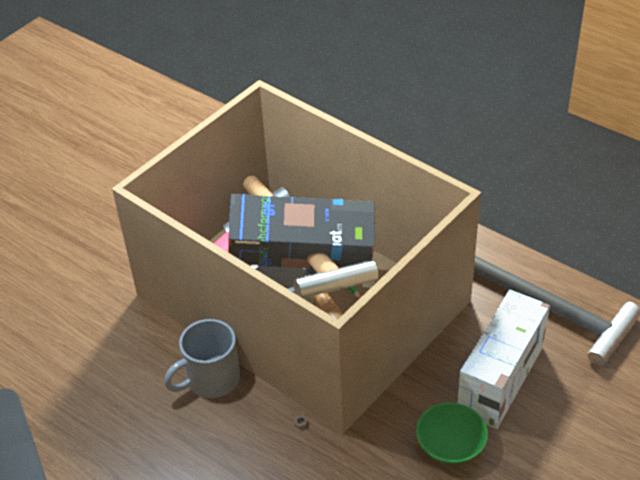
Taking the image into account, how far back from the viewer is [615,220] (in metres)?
3.037

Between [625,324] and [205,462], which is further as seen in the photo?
[625,324]

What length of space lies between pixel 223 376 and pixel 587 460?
0.494m

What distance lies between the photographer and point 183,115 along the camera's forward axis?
6.469 ft

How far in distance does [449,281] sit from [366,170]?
0.675 ft

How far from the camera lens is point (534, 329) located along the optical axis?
1.486 m

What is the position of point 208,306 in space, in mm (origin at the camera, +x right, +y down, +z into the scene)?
(-154, 92, 1537)

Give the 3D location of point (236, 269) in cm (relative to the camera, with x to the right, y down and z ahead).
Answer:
(-10.6, 3.8, 141.8)

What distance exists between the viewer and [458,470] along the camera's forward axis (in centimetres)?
144.5

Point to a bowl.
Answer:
[451,433]

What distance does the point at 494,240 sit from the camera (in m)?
1.730

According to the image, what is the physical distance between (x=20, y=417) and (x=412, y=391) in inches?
21.12

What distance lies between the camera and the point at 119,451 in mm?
1485

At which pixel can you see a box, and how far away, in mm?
[300,230], 1485 mm

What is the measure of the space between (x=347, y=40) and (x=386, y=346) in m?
2.325

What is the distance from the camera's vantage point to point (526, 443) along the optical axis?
4.823ft

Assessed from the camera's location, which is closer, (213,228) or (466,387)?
(466,387)

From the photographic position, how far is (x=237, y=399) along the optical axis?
1.537m
